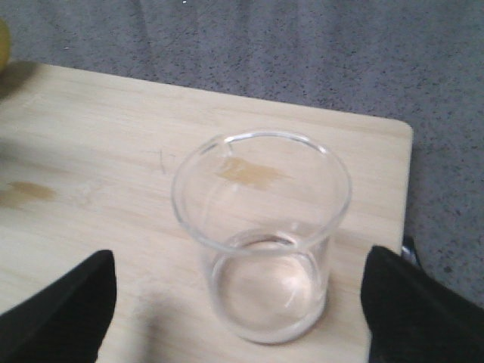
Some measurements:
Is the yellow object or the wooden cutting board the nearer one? The wooden cutting board
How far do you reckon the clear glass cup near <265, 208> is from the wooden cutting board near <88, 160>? 10.3 cm
